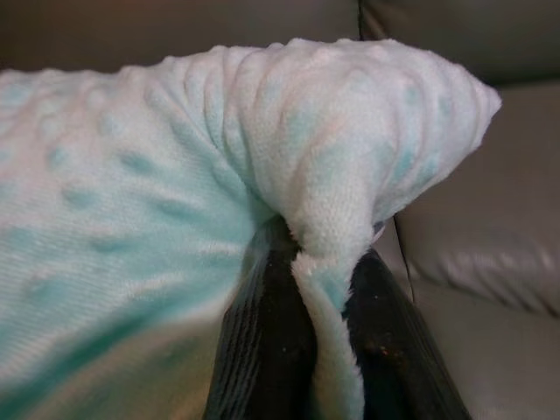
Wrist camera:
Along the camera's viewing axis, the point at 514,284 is 36 centimeters out.
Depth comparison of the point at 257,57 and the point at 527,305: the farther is the point at 527,305.
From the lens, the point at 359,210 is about 7 centimeters away.
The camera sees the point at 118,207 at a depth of 9 centimeters.
